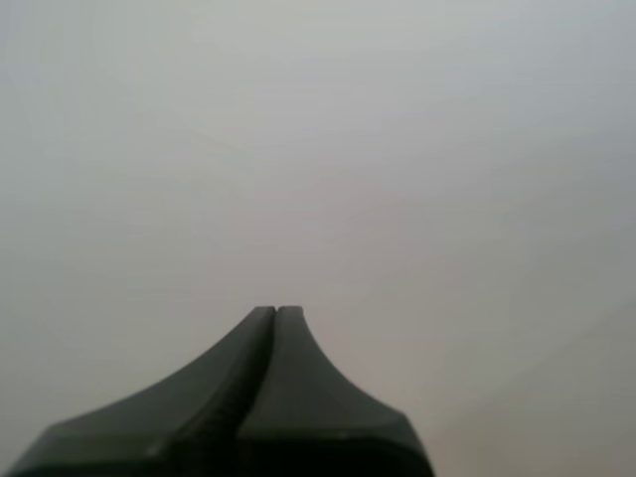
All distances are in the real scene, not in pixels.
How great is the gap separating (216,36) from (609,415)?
22.14 inches

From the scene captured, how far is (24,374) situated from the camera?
0.42 meters

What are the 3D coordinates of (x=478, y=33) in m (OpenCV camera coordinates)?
(0.124, -0.165, 0.309)

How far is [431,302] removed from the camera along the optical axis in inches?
15.35

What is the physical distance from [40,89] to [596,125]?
1.569 feet

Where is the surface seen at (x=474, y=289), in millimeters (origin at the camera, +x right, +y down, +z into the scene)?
(149, 52, 385)

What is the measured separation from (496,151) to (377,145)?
106 millimetres

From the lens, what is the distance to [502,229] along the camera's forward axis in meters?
0.36

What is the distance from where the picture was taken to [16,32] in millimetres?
308

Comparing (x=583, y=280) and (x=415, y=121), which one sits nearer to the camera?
(x=415, y=121)

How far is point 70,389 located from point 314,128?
1.298ft

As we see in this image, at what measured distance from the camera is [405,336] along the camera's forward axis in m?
0.40

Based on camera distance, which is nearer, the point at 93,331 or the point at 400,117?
the point at 400,117

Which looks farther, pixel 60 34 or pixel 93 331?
pixel 93 331

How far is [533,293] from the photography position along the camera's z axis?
15.23 inches

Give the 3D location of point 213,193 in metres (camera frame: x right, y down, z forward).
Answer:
(-0.102, -0.040, 0.353)

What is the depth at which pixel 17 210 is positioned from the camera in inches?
14.16

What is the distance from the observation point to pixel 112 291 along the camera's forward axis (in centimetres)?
38.7

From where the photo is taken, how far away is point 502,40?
311 mm

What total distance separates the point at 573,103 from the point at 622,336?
0.25 m

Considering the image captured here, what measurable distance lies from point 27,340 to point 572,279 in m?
0.57
